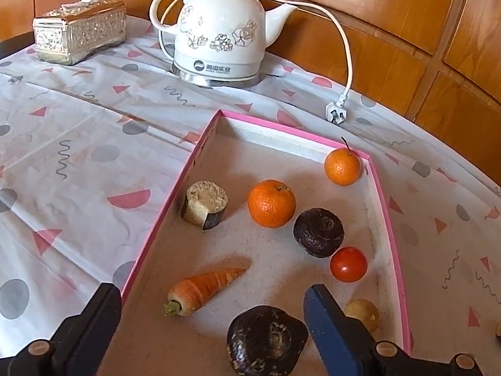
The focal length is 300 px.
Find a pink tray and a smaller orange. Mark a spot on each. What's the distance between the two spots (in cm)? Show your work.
Pink tray: at (166, 369), depth ≈ 15.9 cm
Smaller orange: at (272, 200), depth ≈ 22.7 cm
Offset across the image ≈ 12.6 cm
Depth offset = 22.7 − 15.9 = 6.8 cm
Straight-line distance = √(offset across the image² + depth offset²) = √(12.6² + 6.8²) = 14.3 cm
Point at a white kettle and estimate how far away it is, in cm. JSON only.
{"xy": [223, 31], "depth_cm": 38.0}
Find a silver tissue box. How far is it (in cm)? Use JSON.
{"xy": [72, 31], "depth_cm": 42.7}
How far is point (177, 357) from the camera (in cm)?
16.5
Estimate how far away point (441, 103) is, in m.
0.398
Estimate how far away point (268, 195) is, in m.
0.228
